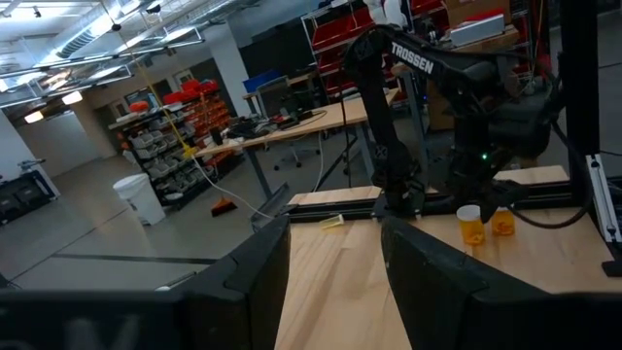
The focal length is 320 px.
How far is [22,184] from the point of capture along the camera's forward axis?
16.641 ft

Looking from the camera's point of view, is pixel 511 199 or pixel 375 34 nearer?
pixel 511 199

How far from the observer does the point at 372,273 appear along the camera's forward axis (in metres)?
0.63

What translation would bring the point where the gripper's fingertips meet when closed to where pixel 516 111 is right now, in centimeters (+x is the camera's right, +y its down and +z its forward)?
(28.6, -11.6, 34.4)

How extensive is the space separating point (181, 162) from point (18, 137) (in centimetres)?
316.9

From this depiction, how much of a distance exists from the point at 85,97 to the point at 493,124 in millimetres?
6564

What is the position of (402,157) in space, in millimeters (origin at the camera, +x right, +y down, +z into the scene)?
(206, -45, 722)

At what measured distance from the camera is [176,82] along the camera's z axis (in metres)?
5.36

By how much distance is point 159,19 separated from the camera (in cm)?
504.9

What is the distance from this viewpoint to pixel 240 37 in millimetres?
5132

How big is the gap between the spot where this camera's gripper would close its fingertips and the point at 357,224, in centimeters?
72.5

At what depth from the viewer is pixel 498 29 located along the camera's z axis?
190.1 centimetres

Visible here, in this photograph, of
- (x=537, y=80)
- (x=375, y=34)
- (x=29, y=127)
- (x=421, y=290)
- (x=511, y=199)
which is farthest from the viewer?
(x=29, y=127)

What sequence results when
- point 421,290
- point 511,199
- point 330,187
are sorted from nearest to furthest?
1. point 421,290
2. point 511,199
3. point 330,187

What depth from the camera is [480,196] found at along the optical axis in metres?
0.53

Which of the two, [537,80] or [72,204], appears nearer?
[537,80]

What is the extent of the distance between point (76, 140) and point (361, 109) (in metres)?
5.40

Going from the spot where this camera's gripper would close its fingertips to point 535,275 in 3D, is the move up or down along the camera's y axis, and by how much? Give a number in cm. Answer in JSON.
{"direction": "down", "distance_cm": 13.9}

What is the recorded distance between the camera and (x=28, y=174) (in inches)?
201.55

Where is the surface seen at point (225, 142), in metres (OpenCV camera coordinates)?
(-0.799, -0.324, 2.886)

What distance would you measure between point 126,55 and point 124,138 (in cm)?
247.2

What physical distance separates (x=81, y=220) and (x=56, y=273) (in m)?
1.49

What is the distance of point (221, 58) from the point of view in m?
5.26

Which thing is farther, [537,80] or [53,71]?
[53,71]

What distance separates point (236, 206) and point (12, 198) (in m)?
4.29

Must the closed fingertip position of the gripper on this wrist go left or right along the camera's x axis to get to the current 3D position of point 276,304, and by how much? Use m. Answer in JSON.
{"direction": "left", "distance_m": 0.020}

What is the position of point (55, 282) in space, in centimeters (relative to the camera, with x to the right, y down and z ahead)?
(-261.1, 106.3, 315.7)
